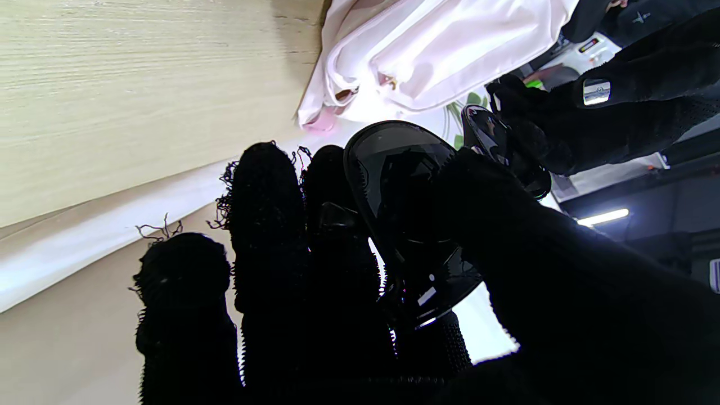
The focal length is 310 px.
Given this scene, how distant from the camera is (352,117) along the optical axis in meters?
0.503

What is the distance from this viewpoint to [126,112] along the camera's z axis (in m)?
0.290

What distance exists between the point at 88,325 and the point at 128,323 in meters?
0.040

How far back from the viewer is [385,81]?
47.7 centimetres

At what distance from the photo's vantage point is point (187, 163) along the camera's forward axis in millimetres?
454

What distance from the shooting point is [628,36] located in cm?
144.1

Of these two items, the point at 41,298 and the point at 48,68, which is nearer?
the point at 48,68

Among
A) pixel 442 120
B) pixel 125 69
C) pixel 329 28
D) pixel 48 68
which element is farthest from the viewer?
pixel 442 120

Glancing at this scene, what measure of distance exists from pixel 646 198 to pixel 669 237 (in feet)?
1.504

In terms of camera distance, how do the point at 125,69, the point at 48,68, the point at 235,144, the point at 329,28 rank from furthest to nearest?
the point at 235,144 → the point at 329,28 → the point at 125,69 → the point at 48,68

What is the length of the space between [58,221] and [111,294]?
11.2 cm

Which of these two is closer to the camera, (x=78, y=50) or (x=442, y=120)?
(x=78, y=50)

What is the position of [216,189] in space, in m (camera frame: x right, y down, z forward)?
(-0.228, -0.021, 0.509)

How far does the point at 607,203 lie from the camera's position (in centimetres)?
333.1

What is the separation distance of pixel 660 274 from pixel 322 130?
0.546 meters

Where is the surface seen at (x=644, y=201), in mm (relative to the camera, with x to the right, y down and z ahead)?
(3100, -11, 3246)

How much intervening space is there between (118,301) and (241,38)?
1.155ft

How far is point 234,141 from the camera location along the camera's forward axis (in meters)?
0.477

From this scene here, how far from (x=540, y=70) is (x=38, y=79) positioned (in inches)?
121.75

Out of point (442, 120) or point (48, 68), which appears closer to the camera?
point (48, 68)

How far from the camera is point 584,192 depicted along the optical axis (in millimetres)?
3211

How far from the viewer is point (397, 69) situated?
17.72 inches

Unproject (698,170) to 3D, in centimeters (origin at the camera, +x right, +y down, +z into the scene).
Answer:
(344.3, -31.4, 300.6)
